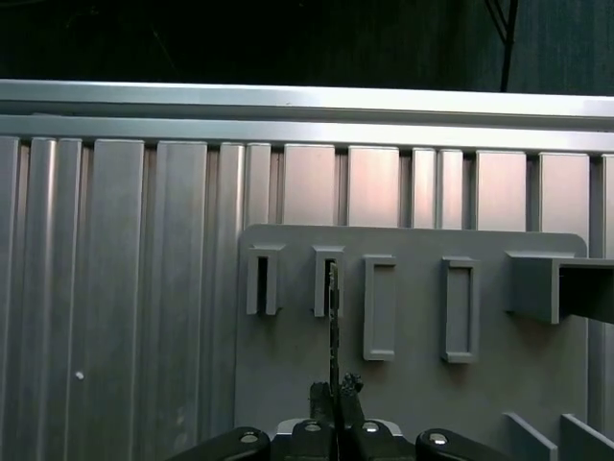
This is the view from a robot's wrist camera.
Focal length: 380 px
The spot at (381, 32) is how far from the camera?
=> ~1069 mm
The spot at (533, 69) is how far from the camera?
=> ~1067 mm
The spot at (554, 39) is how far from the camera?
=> ~1074 mm
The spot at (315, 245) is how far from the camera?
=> ~225 mm
